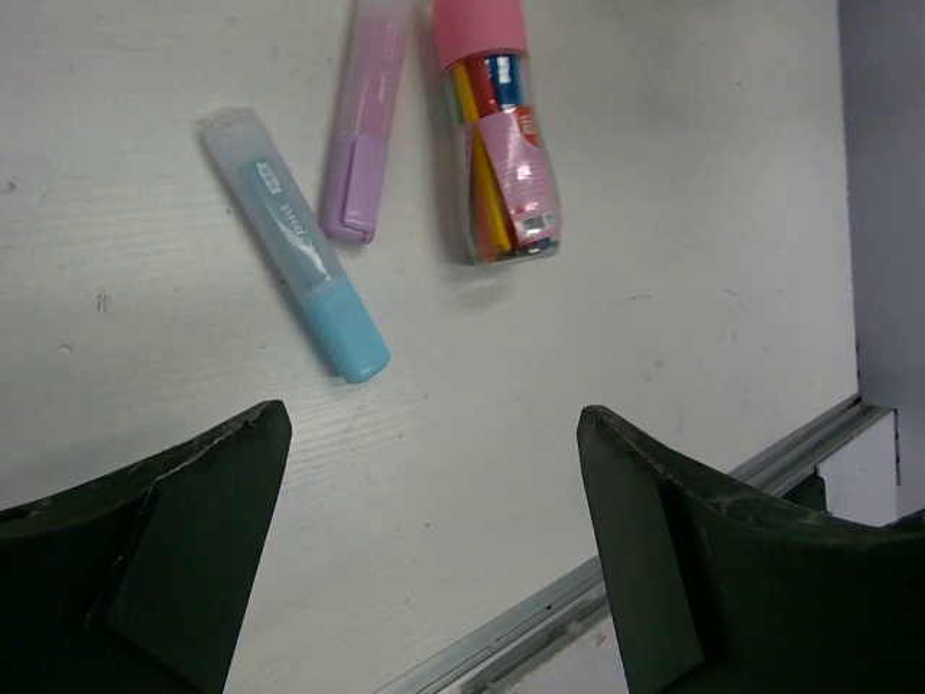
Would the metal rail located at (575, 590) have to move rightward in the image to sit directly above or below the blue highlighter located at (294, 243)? no
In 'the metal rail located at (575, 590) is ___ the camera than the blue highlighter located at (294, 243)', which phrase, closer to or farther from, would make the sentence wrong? closer to
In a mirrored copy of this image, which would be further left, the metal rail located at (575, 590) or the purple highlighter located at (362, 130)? the metal rail
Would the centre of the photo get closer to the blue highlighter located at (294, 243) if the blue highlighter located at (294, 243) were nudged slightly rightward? yes
